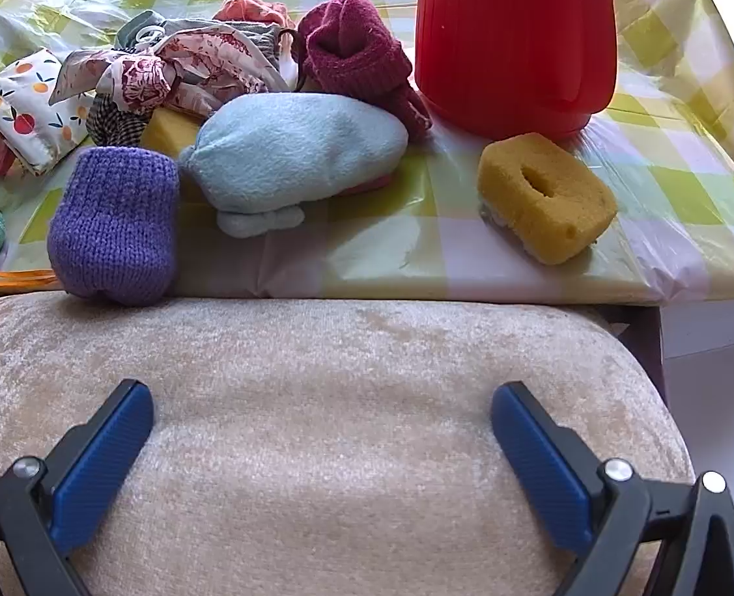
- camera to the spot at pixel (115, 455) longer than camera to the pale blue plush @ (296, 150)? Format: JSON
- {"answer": false}
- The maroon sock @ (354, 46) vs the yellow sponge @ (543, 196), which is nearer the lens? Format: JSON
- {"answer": "yellow sponge"}
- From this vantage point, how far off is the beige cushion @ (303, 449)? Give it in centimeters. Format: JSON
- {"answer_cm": 9.8}
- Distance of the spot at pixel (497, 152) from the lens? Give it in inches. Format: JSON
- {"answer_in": 7.1}
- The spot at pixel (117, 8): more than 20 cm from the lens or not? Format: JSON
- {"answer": true}
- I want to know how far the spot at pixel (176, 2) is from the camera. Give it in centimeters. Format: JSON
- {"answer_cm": 41.4}
